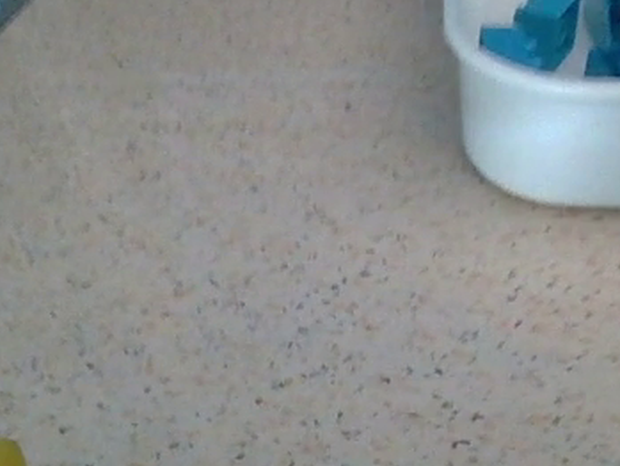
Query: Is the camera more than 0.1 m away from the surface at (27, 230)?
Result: Yes
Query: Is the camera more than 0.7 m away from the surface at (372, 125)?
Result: No
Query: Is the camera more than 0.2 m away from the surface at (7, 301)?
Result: Yes
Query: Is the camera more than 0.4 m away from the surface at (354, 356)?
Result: No
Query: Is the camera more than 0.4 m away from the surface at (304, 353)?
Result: No
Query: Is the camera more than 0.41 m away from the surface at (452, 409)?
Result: No
